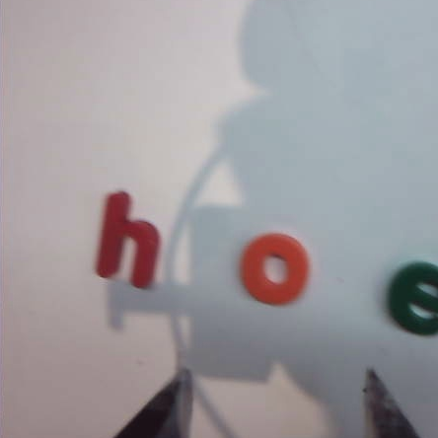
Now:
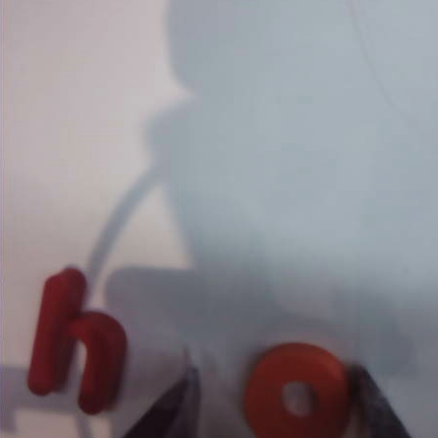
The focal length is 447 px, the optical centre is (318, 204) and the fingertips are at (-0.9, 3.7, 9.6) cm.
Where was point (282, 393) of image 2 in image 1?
[263, 262]
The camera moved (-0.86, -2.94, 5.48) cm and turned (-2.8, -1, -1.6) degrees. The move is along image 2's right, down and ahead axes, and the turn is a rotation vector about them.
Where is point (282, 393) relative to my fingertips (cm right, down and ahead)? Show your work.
In image 1: (263, 262)
Lens distortion: small
Corrected for the turn = (263, 262) rotated by (2.8, 1, 1.6) degrees = (270, 238)
Disparity in y = 238 - 393 = -155 px
Pixels from centre = 238 - 204 = 34 px
Depth = (focal length * move down - pixels from centre * move ahead) / disparity = (447 * (-2.94) - 34 * 5.48) / (-155) = (-1314.18 - 186.32) / (-155) = -1500.5 / (-155) = 9.7 cm
Right of the camera = (x - centre x) * depth / focal length = (282 - 318) * 9.7 / 447 = -0.8 cm
Down from the camera = (y - centre y) * depth / focal length = (393 - 204) * 9.7 / 447 = 4.1 cm
Offset = (right, down, depth) - fingertips = (-0.8, 4.1, 9.7) - (-0.9, 3.7, 9.6) = (0.1, 0.4, 0.1) cm
Is that point where the fingertips would close? yes
